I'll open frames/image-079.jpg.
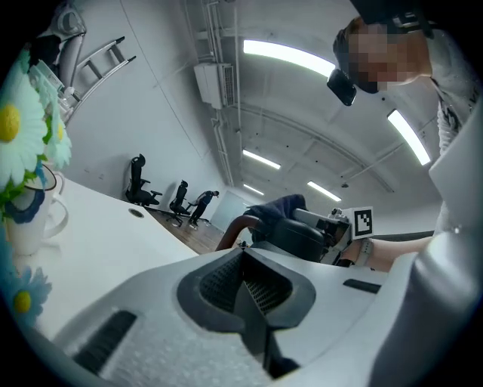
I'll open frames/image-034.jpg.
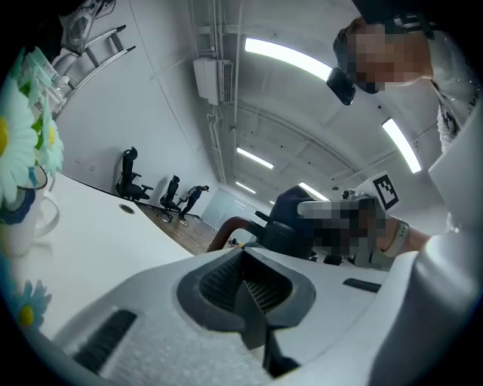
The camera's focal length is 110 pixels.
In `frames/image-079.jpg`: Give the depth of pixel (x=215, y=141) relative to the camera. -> Somewhere near 13.2 ft.
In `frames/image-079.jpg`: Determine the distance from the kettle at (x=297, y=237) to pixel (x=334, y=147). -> Somewhere around 10.7 ft.
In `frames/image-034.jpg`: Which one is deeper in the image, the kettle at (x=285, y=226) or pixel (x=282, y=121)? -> My answer is pixel (x=282, y=121).
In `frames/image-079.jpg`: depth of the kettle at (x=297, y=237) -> Looks like 0.5 ft.
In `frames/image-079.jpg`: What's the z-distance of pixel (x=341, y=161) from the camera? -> Its depth is about 8.3 ft.
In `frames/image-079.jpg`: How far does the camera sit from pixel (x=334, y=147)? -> Roughly 7.4 ft from the viewpoint.
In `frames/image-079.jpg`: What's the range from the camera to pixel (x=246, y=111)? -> Depth: 8.4 ft.
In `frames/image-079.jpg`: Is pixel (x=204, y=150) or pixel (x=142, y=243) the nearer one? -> Should be pixel (x=142, y=243).
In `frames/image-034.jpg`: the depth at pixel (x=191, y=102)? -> The depth is 7.3 ft.
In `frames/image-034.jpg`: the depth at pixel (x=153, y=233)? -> About 1.1 ft from the camera.
